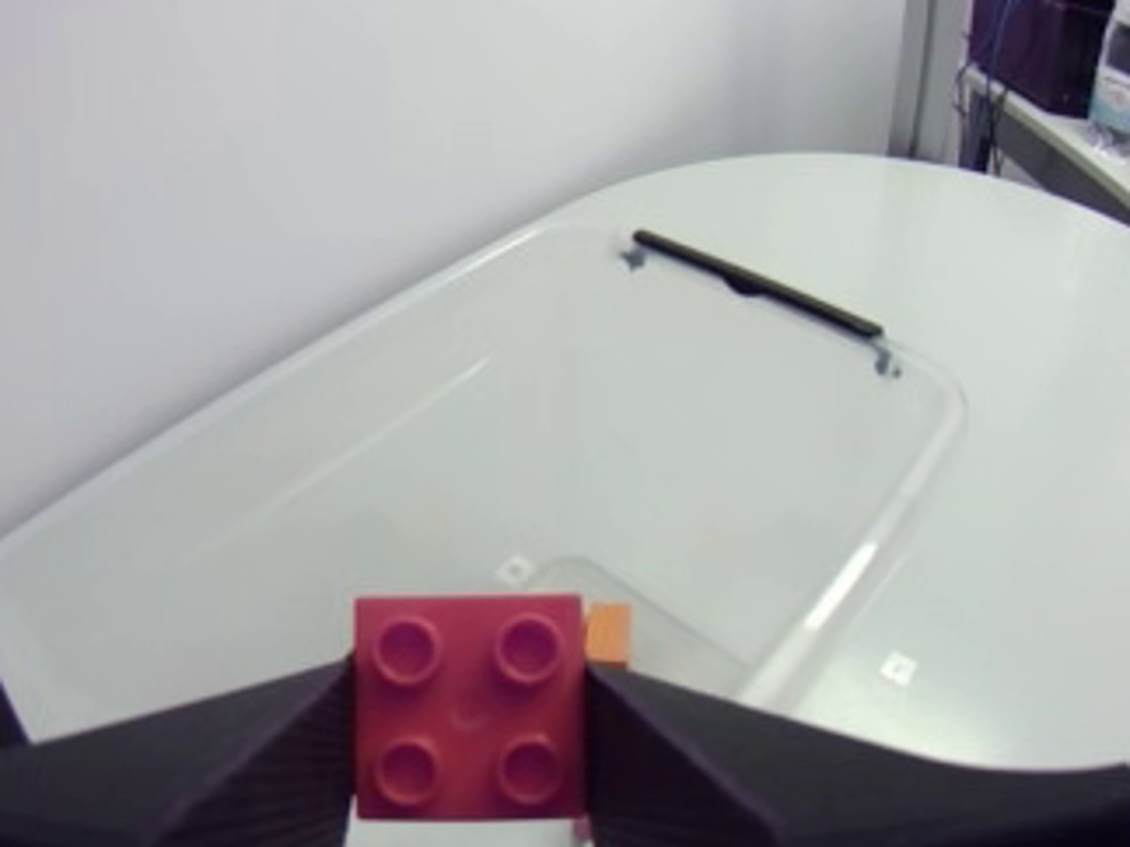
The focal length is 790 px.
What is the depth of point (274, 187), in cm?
52.5
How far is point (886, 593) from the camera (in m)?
0.373
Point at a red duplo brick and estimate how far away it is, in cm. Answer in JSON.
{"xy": [470, 712], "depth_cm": 9.9}
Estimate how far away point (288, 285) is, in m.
0.573
